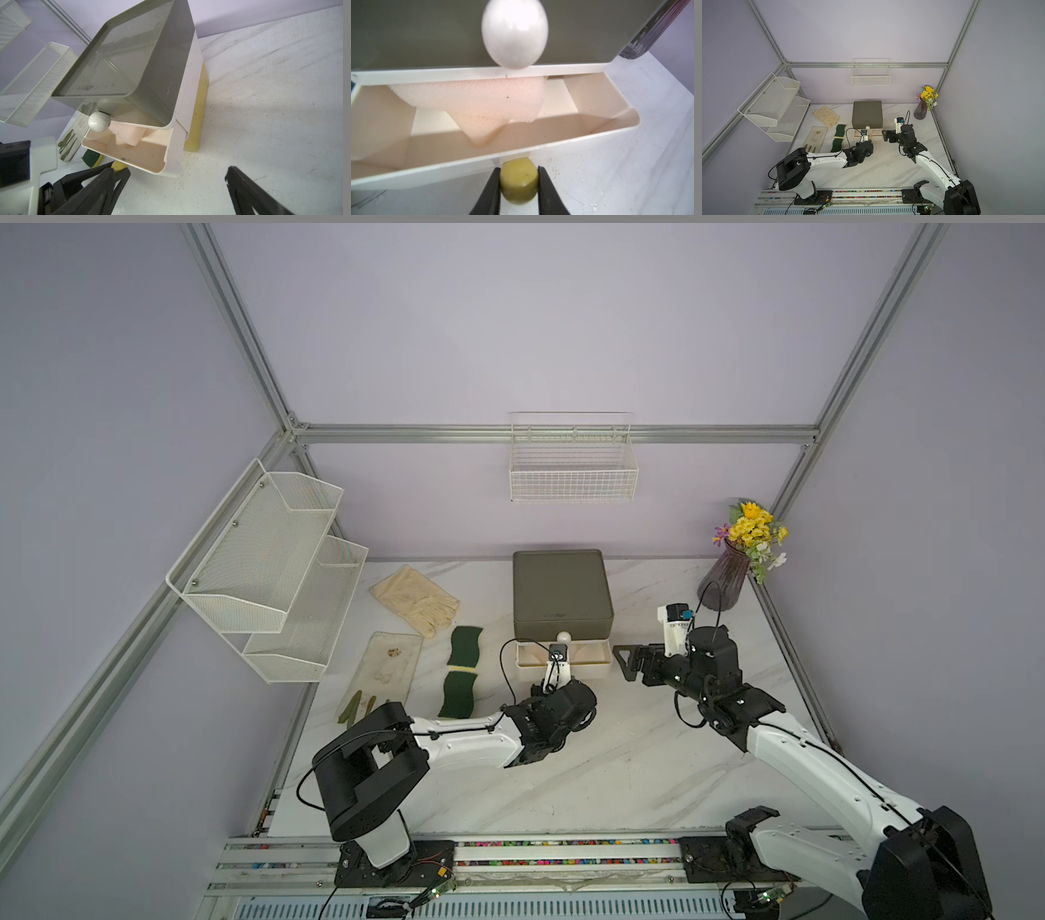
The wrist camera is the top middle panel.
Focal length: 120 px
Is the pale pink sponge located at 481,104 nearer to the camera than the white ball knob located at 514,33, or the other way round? The white ball knob
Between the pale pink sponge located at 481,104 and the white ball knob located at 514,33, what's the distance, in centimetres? 6.3 centimetres
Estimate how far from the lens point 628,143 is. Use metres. 0.236 metres
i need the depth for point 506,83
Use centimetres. 9.4 centimetres
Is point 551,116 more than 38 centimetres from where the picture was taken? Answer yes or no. No
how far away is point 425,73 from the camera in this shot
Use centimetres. 7.4 centimetres
